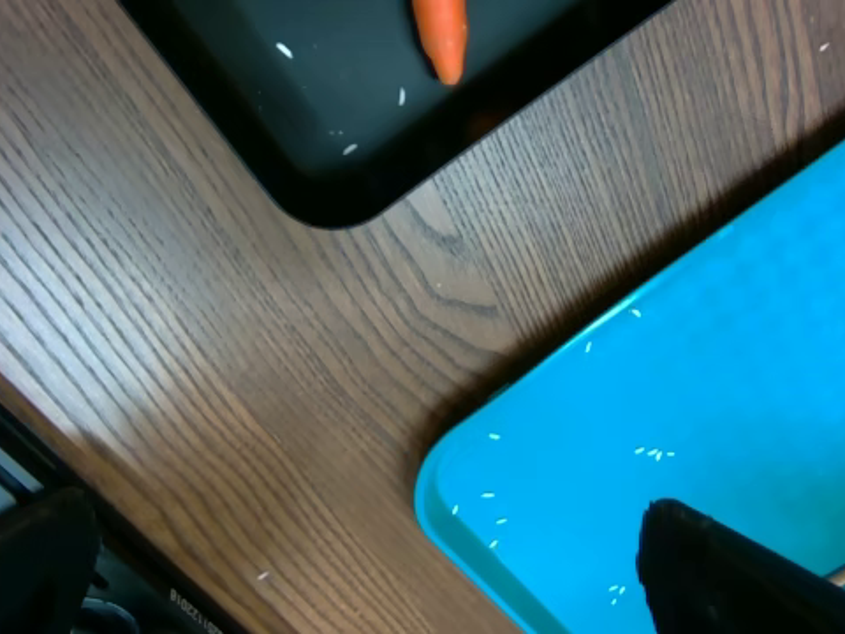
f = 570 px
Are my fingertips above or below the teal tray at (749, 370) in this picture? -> below
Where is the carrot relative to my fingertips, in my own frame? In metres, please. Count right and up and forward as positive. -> 0.023, 0.074, 0.144
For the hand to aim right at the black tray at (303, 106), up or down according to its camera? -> up
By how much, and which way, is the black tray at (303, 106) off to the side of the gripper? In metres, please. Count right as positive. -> -0.024
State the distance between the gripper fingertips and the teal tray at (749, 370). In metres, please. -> 0.274
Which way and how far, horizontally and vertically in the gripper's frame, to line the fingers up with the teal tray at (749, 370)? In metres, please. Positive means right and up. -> 0.193, -0.078
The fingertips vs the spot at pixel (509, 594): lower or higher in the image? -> higher
